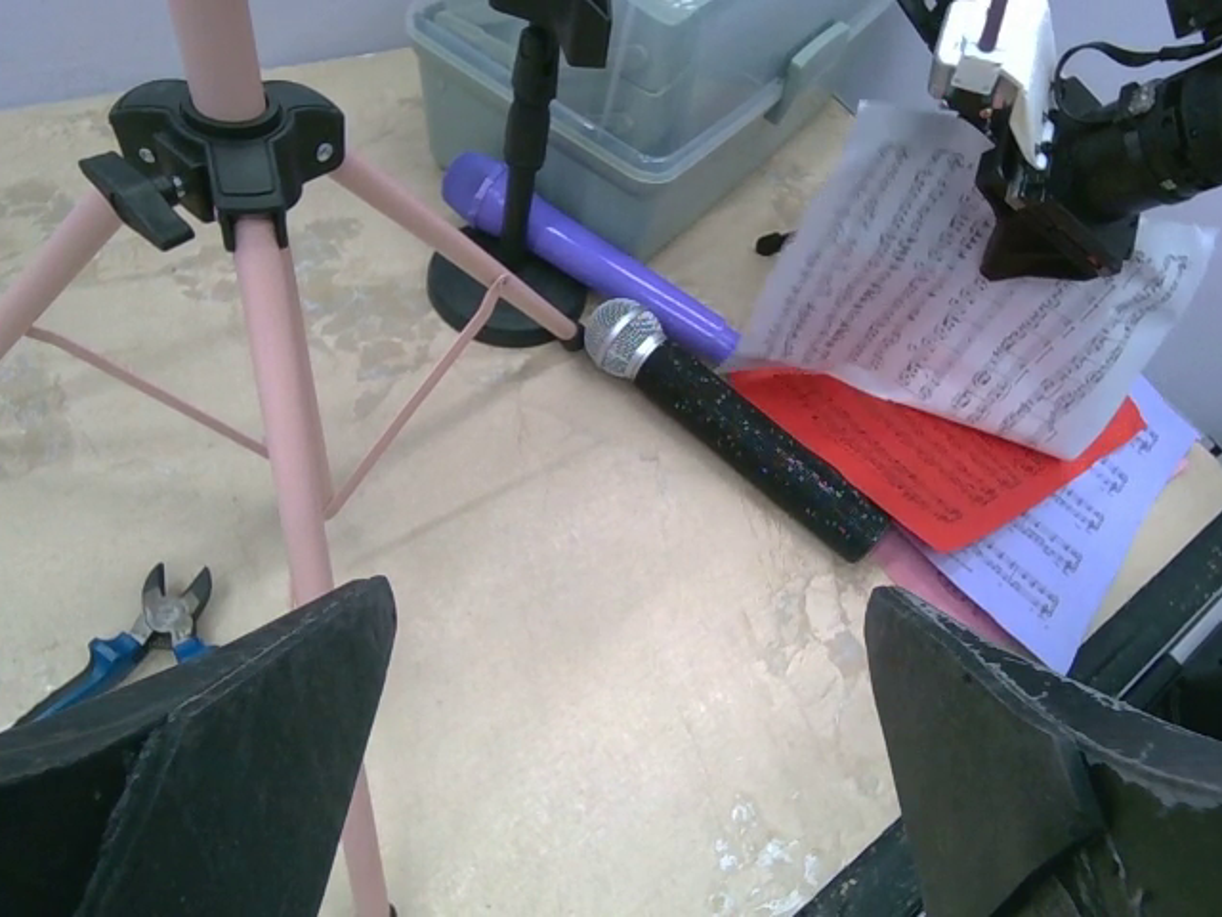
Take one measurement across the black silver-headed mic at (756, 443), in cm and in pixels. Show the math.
True size: about 23.2 cm
Edges: (592, 314), (880, 540)
Apparent size = sqrt((880 - 592)^2 + (540 - 314)^2) = 366 px
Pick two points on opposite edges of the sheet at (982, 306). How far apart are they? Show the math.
True size: about 24.4 cm
Edges: (800, 224), (1136, 376)
Apparent size = sqrt((1136 - 800)^2 + (376 - 224)^2) = 369 px
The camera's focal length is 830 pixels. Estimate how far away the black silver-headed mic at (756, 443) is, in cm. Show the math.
Depth = focal length * true size / apparent size = 830 * 23.2 / 366 = 52.6 cm
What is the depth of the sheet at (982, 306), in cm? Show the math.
Depth = focal length * true size / apparent size = 830 * 24.4 / 369 = 54.9 cm
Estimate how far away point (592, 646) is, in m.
0.457
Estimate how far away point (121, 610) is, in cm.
40.6
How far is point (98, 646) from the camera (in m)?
0.375
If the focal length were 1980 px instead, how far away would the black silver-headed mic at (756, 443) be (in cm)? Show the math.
Depth = focal length * true size / apparent size = 1980 * 23.2 / 366 = 125.5 cm
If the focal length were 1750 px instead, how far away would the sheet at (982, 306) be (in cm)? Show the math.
Depth = focal length * true size / apparent size = 1750 * 24.4 / 369 = 115.7 cm
